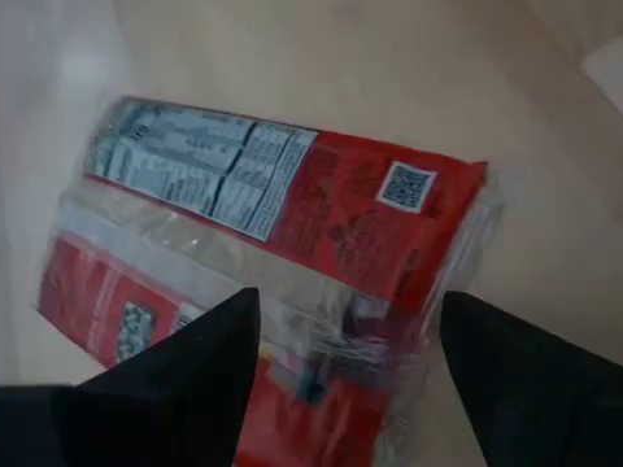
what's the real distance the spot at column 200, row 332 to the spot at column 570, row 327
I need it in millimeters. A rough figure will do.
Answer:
78
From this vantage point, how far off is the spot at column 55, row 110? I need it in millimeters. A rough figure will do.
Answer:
223
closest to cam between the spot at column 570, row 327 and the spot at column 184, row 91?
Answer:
spot at column 570, row 327
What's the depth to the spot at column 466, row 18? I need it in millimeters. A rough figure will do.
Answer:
116
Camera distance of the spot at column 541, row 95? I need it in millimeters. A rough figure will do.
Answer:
102
